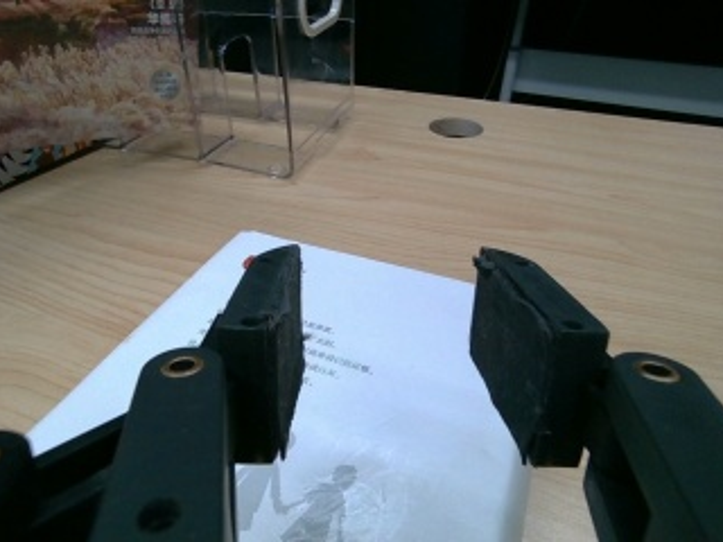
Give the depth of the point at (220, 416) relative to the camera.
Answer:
Looks like 59 millimetres.
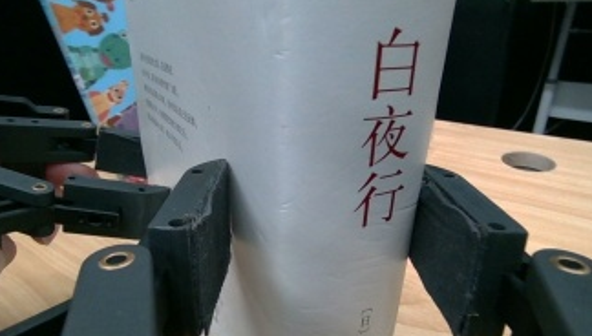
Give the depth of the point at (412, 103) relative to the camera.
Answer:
Looks like 77 millimetres.
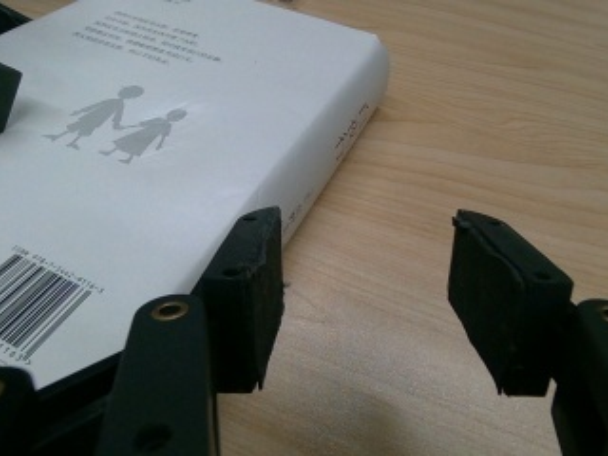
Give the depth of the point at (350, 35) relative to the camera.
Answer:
Looks like 207 millimetres.
